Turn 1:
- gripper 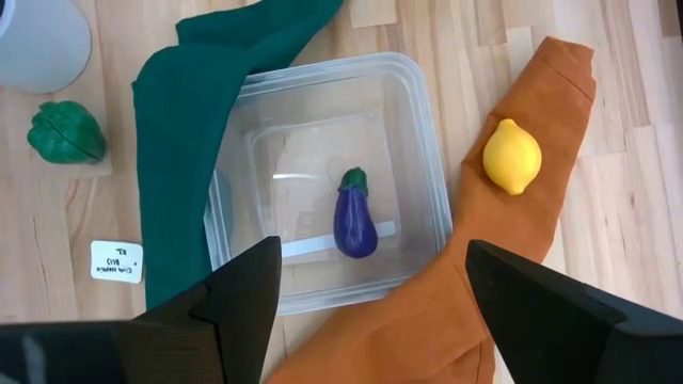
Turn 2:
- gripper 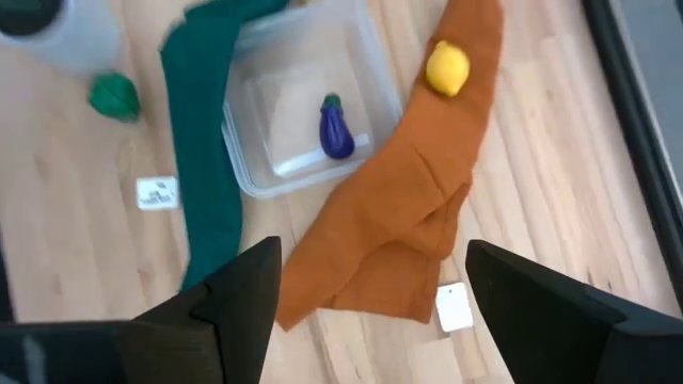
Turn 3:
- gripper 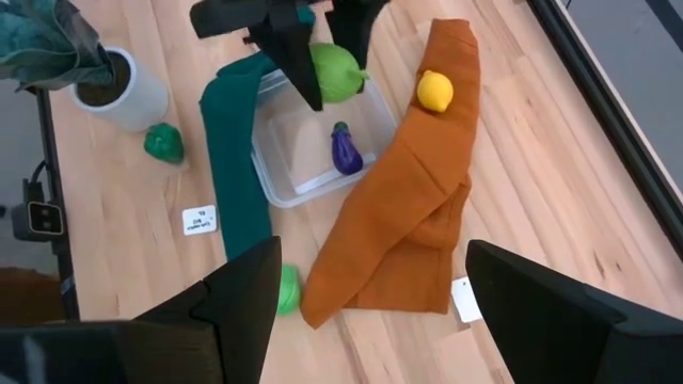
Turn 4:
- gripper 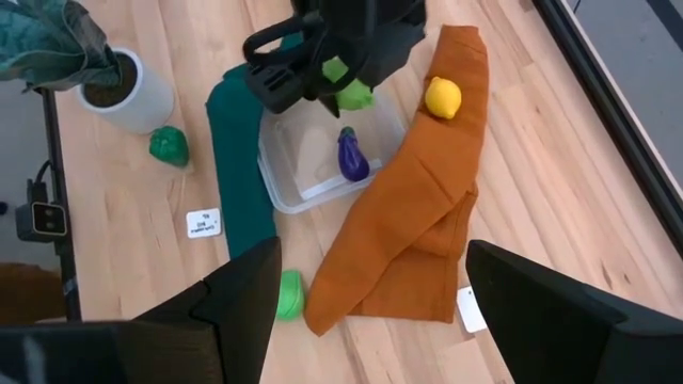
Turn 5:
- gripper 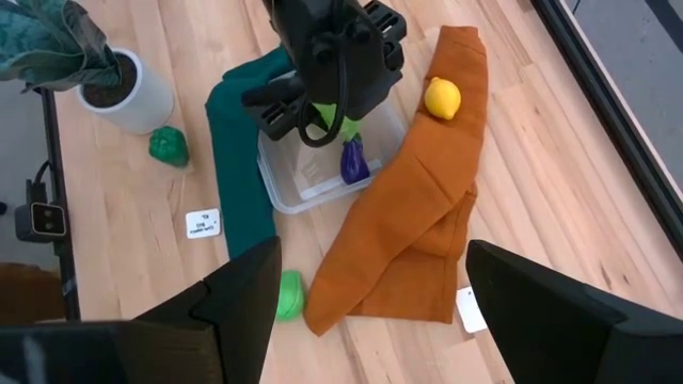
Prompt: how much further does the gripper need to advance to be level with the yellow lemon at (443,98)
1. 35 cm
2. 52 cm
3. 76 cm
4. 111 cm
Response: 1

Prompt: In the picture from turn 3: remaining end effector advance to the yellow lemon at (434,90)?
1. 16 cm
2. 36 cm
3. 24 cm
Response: 2

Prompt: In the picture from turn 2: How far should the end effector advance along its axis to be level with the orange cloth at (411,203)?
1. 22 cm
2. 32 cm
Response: 1

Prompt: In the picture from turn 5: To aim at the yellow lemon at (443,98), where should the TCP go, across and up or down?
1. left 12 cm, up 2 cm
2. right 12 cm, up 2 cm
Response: 2

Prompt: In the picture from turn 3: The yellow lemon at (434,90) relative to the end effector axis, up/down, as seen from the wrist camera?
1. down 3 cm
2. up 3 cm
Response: 2

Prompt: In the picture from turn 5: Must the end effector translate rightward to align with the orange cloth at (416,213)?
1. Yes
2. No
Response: 1

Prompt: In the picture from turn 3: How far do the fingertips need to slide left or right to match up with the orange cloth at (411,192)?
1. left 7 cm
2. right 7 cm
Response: 2

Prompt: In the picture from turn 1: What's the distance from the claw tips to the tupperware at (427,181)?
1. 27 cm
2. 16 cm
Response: 2

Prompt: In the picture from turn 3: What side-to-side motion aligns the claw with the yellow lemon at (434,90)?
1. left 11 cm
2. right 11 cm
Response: 2

